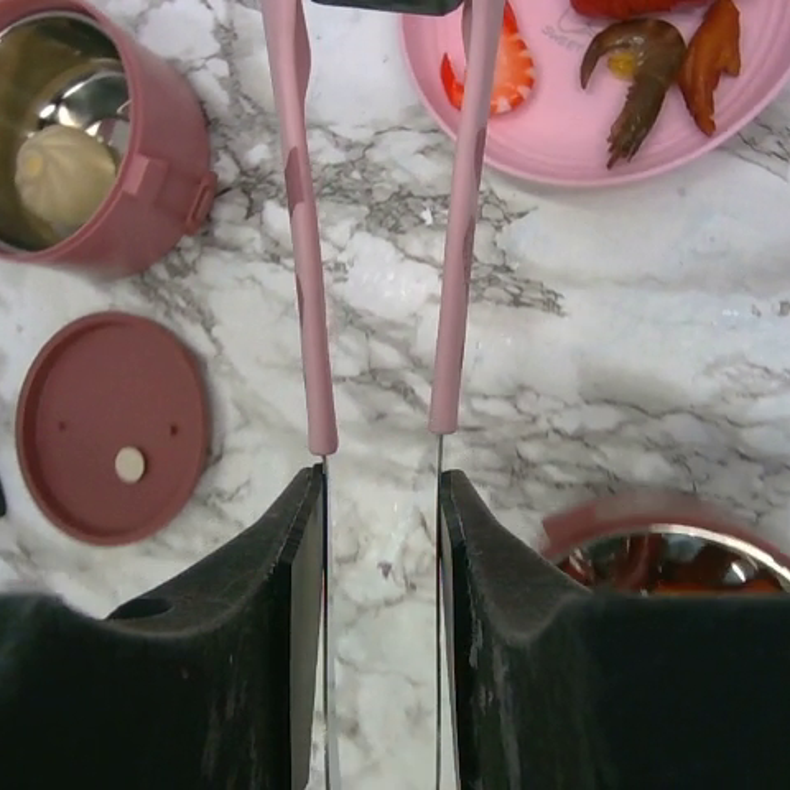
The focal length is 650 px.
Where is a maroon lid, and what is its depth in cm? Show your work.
Pixel: (112, 418)
Opposite edges: (112, 313), (112, 543)
Size in pixels = 543 - 313 = 230 px
Real size ≈ 14.2 cm
Distance from the camera = focal length * real size / size in pixels = 650 * 14.2 / 230 = 40.1 cm
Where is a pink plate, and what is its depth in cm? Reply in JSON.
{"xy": [548, 140], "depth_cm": 33.0}
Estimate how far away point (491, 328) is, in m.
0.345
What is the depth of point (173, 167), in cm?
34.9
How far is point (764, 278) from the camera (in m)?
0.309
